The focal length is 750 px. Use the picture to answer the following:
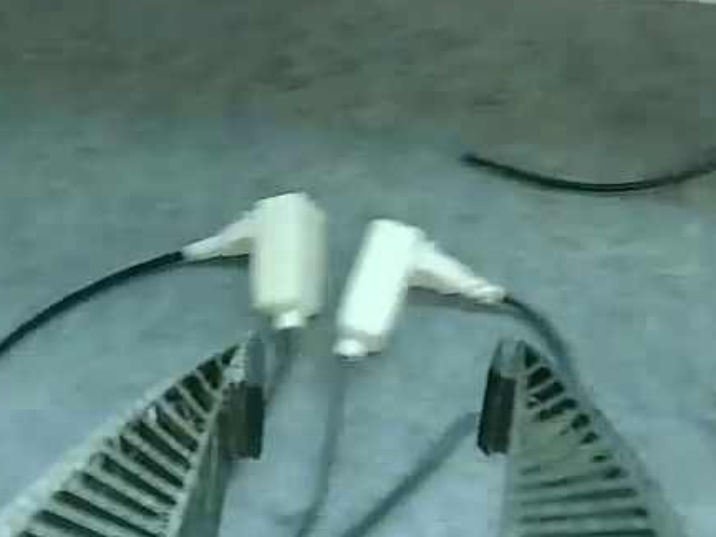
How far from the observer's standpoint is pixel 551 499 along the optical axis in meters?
0.095

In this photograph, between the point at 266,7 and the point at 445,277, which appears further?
the point at 266,7

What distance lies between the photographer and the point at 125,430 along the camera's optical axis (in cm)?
10.2

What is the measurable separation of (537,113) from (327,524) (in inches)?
8.01

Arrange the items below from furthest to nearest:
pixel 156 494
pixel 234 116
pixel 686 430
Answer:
1. pixel 234 116
2. pixel 686 430
3. pixel 156 494

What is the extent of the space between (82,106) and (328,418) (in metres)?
0.214

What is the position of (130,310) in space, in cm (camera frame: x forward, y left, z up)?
(34.5, 10.6, -2.0)

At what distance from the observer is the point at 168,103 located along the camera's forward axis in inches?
15.04

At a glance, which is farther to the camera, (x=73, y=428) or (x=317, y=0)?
(x=317, y=0)

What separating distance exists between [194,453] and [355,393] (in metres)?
0.218

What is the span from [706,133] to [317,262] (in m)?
0.180

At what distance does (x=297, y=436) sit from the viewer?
1.031 ft

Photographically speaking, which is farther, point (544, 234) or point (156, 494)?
point (544, 234)

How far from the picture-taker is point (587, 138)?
1.122 feet

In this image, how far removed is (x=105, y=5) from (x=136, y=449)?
37.4 cm

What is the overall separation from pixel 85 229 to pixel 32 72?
4.24 inches

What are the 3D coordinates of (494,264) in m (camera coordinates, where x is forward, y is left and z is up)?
(0.327, -0.059, 0.002)

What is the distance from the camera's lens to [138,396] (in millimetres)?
330

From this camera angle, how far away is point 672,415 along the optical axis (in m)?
0.298

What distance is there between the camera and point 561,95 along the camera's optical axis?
1.152 feet

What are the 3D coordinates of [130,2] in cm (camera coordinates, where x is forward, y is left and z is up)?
(41.0, 12.8, 15.0)

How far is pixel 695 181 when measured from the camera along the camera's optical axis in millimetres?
329

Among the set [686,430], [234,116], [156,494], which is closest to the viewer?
[156,494]
